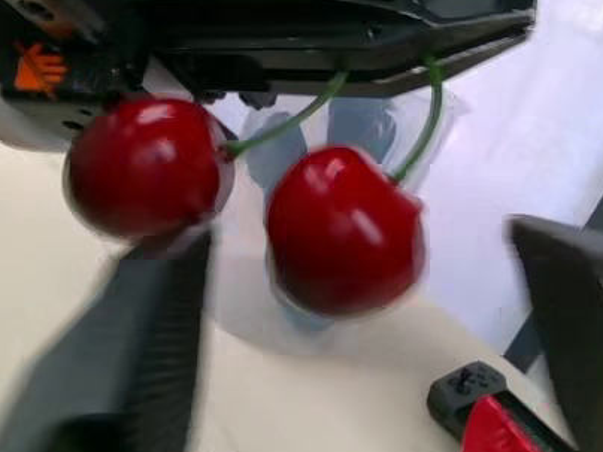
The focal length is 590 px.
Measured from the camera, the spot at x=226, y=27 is 0.108 metres away.
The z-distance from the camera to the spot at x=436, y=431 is 0.499 metres.
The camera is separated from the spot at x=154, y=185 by 0.096 metres.
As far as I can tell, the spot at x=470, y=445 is 0.449 metres from the camera.
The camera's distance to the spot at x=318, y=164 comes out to 0.099 metres.
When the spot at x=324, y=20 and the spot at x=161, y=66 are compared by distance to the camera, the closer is the spot at x=324, y=20.
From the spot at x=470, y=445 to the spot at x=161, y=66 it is 0.414 metres.
